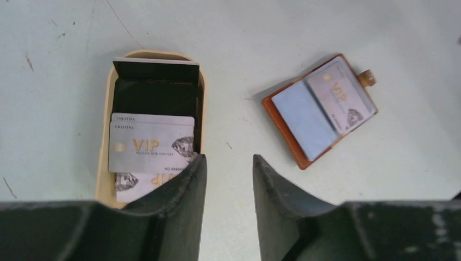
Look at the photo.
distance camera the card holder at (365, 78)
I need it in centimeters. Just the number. 32.8
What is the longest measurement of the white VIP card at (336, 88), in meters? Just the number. 0.094
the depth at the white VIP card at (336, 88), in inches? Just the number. 12.4
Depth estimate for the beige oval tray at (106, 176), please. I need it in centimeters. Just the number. 23.9
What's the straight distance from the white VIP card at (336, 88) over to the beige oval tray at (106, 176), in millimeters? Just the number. 301
